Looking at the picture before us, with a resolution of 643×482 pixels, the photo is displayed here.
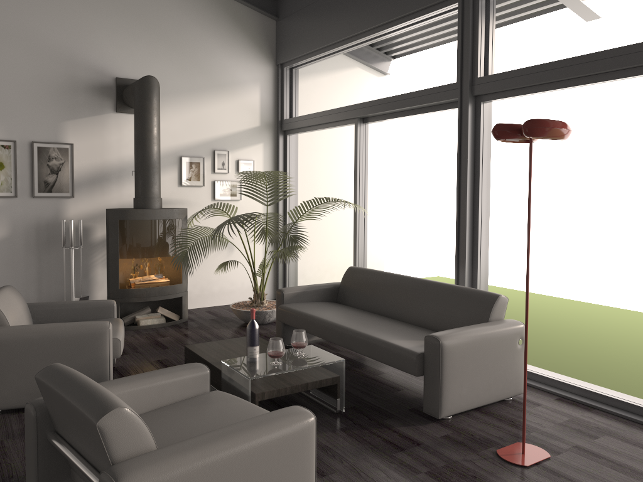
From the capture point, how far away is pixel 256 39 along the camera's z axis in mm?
7065

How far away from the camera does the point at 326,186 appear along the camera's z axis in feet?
25.4

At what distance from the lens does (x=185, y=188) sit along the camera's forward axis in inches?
262

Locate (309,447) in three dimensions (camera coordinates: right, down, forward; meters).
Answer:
(-0.05, 0.90, 2.20)

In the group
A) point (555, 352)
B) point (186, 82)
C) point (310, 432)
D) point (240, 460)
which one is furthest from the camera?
point (186, 82)

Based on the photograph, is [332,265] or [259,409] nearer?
[259,409]

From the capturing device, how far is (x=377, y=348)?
3.79m

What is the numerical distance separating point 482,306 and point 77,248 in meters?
4.32

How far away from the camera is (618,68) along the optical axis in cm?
355

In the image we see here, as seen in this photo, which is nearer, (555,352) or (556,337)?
(555,352)

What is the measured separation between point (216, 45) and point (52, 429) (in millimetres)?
5392

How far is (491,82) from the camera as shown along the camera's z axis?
4.39 metres

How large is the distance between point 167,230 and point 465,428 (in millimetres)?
3676

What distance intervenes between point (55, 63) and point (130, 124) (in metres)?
0.96

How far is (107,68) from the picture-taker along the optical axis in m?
6.10

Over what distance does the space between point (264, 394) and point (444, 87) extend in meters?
3.01

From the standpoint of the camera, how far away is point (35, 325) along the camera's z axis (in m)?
3.60

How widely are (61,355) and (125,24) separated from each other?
4.04 meters

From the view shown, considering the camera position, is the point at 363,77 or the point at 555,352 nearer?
the point at 555,352

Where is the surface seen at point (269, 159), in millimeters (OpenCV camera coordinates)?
(-674, -786, 7242)

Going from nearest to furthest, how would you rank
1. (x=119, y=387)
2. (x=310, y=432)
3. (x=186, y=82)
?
(x=310, y=432) → (x=119, y=387) → (x=186, y=82)

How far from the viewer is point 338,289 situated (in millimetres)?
5339

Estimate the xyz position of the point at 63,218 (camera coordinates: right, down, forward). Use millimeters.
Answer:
(-2749, -15, 5920)
